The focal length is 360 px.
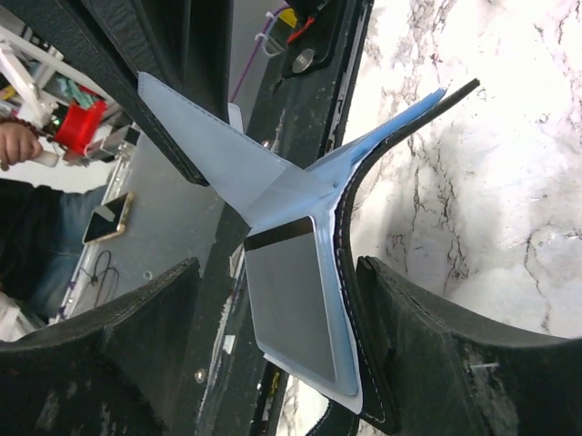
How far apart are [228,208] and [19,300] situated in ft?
2.819

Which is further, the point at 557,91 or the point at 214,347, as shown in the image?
the point at 214,347

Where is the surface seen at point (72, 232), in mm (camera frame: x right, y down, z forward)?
(-580, 32, 923)

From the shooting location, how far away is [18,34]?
1.747m

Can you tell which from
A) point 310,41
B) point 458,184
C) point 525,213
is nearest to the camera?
point 525,213

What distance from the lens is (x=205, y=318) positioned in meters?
0.357

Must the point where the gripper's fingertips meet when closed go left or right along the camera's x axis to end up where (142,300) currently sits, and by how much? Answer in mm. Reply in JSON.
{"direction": "left", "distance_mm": 36}

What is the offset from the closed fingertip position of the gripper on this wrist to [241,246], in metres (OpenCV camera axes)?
(-0.046, 0.006, 0.206)

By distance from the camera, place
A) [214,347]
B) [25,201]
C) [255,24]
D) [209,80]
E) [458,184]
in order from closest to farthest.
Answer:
[209,80] → [458,184] → [214,347] → [255,24] → [25,201]

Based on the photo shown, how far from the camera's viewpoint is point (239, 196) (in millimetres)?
135

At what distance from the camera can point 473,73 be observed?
0.248m

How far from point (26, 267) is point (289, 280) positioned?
103.0cm

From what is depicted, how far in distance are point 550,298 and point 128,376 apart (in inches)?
7.43

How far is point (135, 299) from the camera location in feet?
0.328

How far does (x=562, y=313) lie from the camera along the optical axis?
16.9cm

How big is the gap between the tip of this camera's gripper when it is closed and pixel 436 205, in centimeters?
13.3

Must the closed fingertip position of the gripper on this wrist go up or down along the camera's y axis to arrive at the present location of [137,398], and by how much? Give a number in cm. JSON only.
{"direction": "down", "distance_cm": 2.7}

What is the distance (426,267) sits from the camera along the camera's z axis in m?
0.223

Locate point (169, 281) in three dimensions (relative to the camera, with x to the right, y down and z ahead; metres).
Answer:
(-0.041, 0.020, 0.117)

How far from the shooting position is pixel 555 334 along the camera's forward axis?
16.8 centimetres

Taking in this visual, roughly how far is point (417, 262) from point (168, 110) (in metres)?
0.176

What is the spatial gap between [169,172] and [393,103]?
0.378 metres

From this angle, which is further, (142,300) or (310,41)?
(310,41)

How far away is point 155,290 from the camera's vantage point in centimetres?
10.8

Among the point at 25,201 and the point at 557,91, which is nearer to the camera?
the point at 557,91

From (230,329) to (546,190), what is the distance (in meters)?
0.266

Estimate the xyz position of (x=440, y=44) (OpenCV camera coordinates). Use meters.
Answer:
(0.115, -0.138, 0.276)
